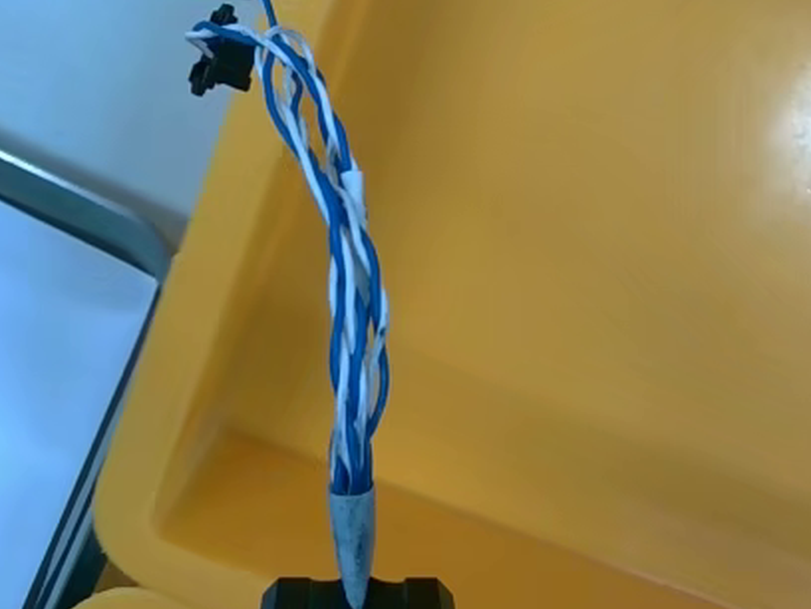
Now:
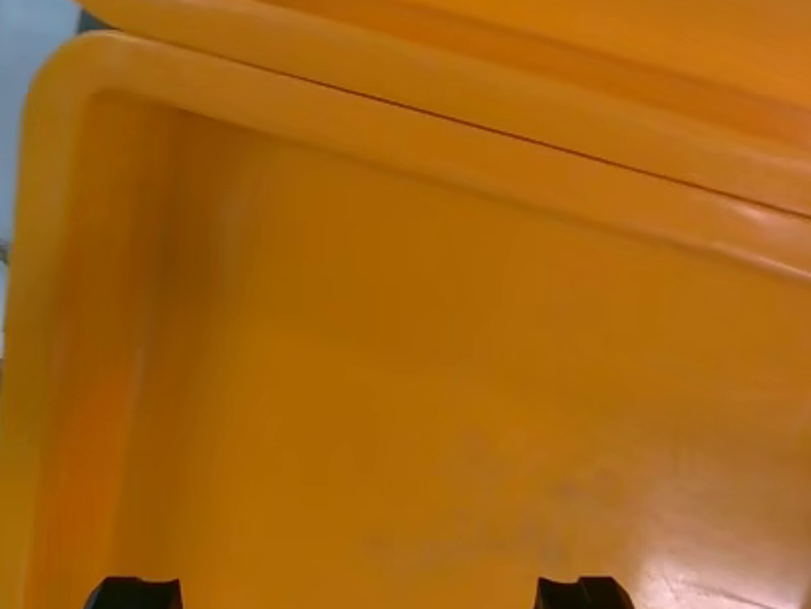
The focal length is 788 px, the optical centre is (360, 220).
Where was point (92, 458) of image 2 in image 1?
out of view
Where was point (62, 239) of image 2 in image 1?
out of view
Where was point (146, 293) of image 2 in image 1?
out of view
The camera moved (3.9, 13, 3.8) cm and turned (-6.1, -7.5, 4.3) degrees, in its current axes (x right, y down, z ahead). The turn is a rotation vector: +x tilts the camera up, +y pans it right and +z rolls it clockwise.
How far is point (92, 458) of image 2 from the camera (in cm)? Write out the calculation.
Same point in image 1: out of view, so can't triangulate
Depth by eye ≈ 28.0 cm
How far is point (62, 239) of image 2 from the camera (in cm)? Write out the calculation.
Same point in image 1: out of view, so can't triangulate
Depth by eye ≈ 21.2 cm
